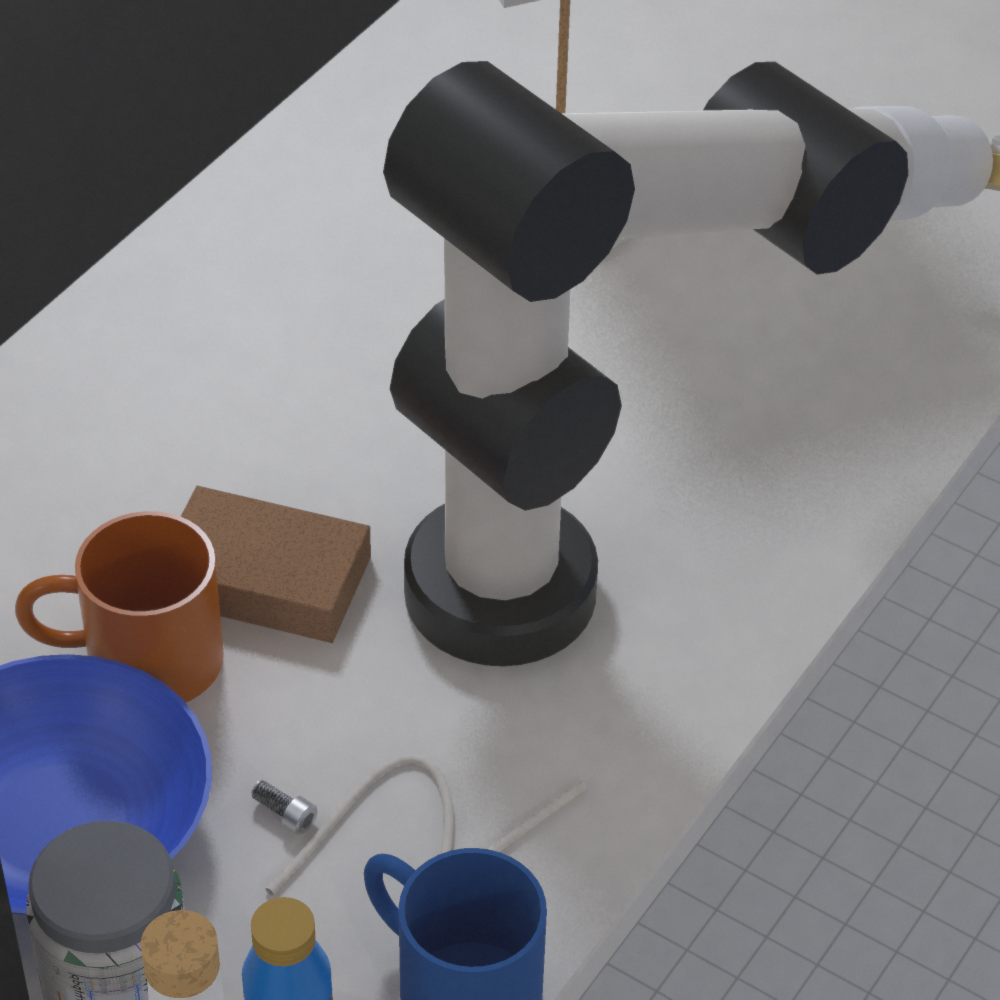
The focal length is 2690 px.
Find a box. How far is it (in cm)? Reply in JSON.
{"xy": [281, 562], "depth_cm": 155.4}
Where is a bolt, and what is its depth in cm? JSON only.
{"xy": [286, 807], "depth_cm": 145.5}
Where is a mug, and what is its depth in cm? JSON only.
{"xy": [464, 925], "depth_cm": 139.8}
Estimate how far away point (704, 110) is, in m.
1.503
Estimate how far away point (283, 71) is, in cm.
221.2
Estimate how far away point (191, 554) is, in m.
1.519
